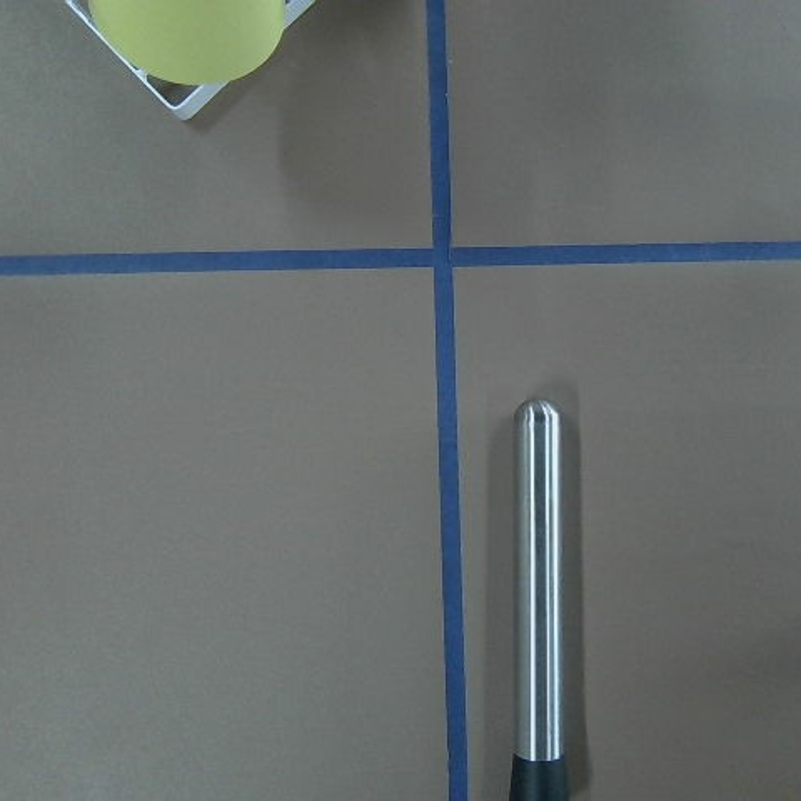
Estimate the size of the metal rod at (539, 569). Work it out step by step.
True size ≈ 17.2 cm
Endpoints: (539, 401), (539, 760)
Size in pixels = 760 - 401 = 359 px
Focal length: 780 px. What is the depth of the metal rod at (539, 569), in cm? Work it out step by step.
Distance from the camera = focal length * true size / size in pixels = 780 * 17.2 / 359 = 37.4 cm
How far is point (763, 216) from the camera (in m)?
0.403
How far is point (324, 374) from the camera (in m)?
0.390
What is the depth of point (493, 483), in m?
0.393
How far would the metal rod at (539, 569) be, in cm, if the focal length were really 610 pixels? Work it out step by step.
Distance from the camera = focal length * true size / size in pixels = 610 * 17.2 / 359 = 29.2 cm
